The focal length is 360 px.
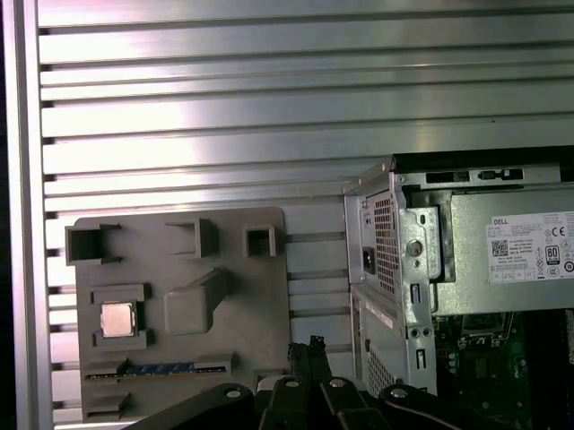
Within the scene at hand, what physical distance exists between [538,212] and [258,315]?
0.860ft

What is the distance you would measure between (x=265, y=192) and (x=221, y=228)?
2.36 inches

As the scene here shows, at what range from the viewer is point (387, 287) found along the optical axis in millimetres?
286

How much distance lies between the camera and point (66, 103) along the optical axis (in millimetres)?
380

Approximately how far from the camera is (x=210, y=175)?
0.38 meters

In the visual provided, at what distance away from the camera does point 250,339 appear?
0.37 meters

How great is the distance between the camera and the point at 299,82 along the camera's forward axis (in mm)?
386

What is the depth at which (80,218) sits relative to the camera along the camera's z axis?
37.5 cm

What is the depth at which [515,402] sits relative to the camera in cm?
36.2

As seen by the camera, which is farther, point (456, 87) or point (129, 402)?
point (456, 87)

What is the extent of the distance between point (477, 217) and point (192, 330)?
0.643ft

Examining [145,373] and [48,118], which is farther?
[48,118]

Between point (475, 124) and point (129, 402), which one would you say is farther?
point (475, 124)

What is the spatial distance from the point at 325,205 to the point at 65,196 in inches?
10.96

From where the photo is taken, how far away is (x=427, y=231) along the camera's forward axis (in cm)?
21.0

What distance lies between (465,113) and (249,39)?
250 mm

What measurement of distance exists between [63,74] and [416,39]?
38.9 cm

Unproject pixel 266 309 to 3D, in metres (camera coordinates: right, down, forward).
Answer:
(-0.021, 0.094, 0.371)

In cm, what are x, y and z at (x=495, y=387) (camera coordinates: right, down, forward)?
(21.4, 17.3, 36.1)

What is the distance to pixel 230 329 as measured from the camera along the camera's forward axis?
36.9 cm

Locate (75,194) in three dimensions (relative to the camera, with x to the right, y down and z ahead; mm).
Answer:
(-227, -26, 377)
